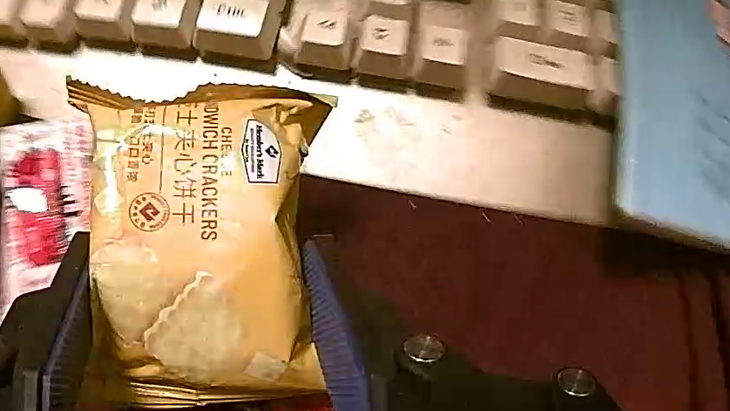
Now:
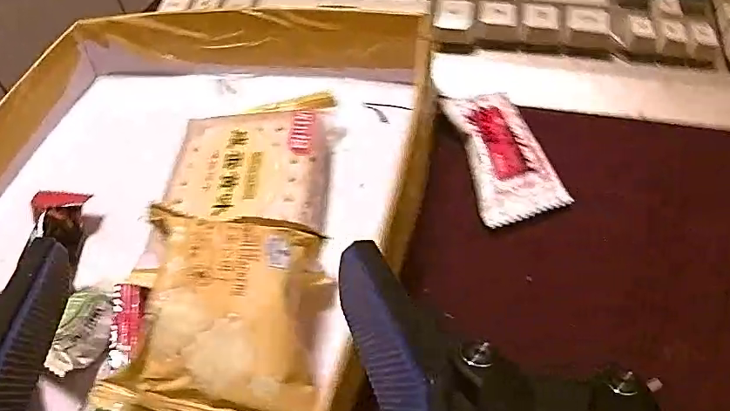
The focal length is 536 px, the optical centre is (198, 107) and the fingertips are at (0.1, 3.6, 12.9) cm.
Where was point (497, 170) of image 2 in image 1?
[28, 250]
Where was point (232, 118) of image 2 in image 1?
out of view
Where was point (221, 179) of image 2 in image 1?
out of view
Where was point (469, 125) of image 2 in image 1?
[10, 177]
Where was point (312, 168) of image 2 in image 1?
out of view
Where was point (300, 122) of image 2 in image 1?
out of view
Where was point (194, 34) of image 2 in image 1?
out of view
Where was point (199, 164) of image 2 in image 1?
out of view
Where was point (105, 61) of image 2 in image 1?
out of view
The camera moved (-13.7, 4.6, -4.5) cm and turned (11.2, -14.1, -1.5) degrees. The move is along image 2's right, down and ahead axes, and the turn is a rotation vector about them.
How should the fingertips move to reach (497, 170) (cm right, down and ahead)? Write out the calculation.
Match in image 1: (28, 250)
Lens distortion: too large to triangulate
Depth by eye ≈ 19.0 cm
Right of the camera ≈ 12.0 cm
Down from the camera ≈ 2.5 cm
From the fingertips = (right, down, depth) − fingertips = (12.0, 2.5, 19.0) − (0.1, 3.6, 12.9) = (11.9, -1.1, 6.1) cm
Would closing now pinch that exact spot? no
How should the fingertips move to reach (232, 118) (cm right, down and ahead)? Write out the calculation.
Match in image 1: out of view, so can't triangulate
Depth by eye ≈ 25.1 cm
Right of the camera = (x − centre x) × depth ÷ focal length = (232 − 198) × 25.1 ÷ 536 = 1.6 cm
Down from the camera = (y − centre y) × depth ÷ focal length = (118 − 107) × 25.1 ÷ 536 = 0.5 cm
From the fingertips = (right, down, depth) − fingertips = (1.6, 0.5, 25.1) − (0.1, 3.6, 12.9) = (1.5, -3.1, 12.2) cm
Would closing now pinch that exact spot? no
